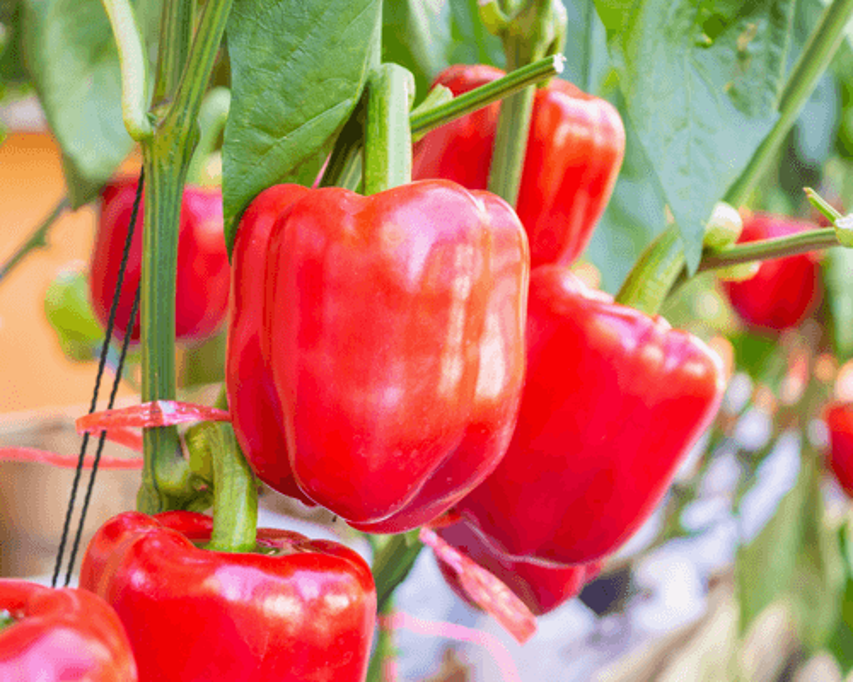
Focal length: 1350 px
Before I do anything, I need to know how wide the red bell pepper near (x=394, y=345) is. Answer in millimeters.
Around 71 mm
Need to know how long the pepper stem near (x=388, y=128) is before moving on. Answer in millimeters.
Around 35 mm
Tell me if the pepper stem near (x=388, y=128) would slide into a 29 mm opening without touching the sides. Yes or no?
Yes
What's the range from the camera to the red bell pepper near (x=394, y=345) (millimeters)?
Around 362 mm
